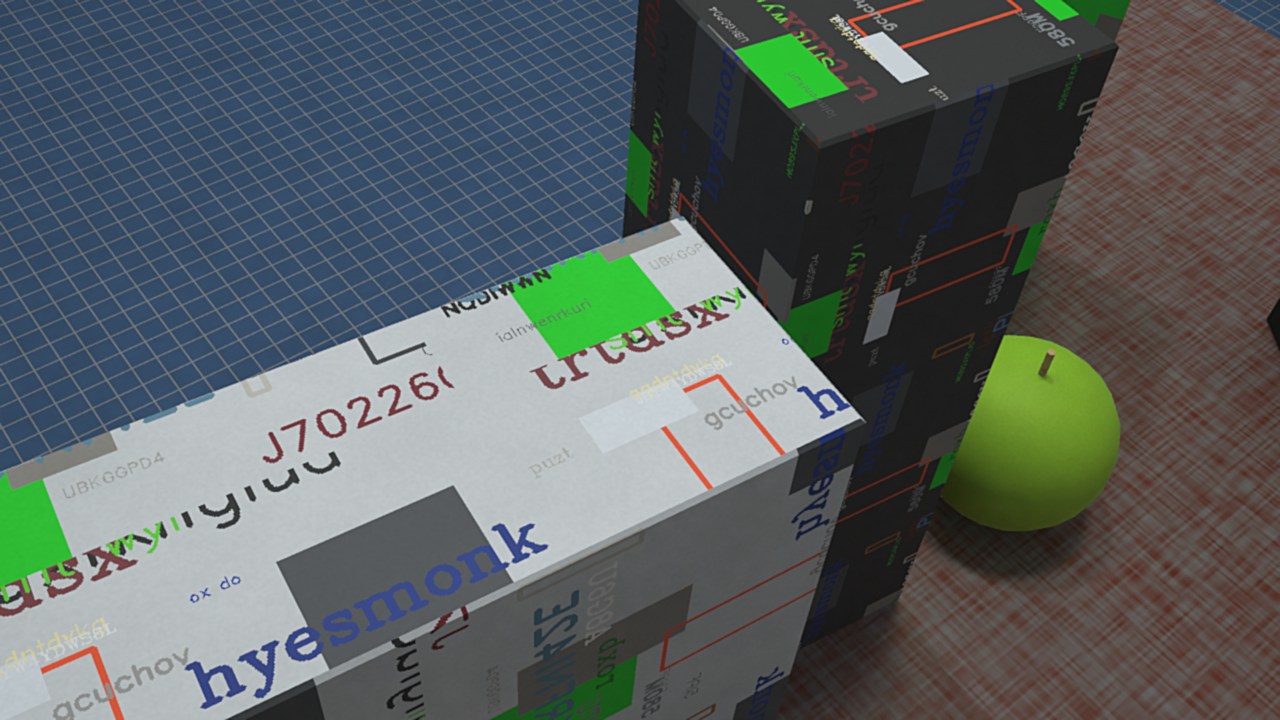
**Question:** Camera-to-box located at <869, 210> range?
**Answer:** ~0.258 metres

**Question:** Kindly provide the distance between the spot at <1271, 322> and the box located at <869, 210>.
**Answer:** ~0.325 metres

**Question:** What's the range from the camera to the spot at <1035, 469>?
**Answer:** ~0.402 metres

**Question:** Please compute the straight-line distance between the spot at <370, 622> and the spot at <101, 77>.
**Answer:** ~1.613 metres

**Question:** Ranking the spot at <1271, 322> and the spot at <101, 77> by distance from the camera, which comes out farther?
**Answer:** The spot at <101, 77>

